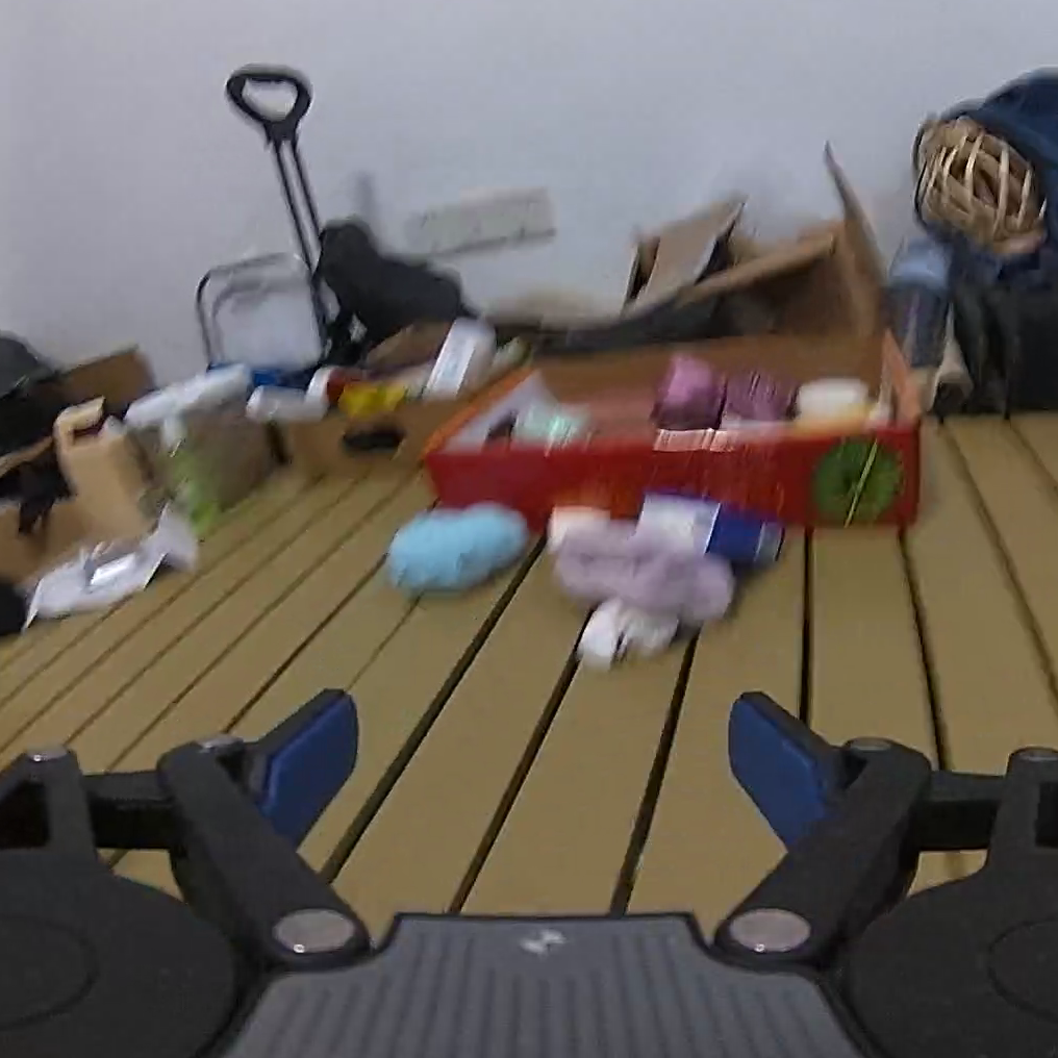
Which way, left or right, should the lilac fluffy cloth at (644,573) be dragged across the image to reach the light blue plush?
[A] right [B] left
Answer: [B] left
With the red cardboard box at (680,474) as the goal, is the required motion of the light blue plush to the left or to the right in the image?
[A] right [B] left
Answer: [A] right
